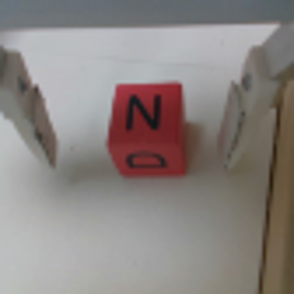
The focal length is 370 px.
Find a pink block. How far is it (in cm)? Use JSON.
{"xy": [145, 134], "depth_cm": 16.6}
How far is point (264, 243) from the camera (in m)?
0.174
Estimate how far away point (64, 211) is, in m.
0.193
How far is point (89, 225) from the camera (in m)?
0.187
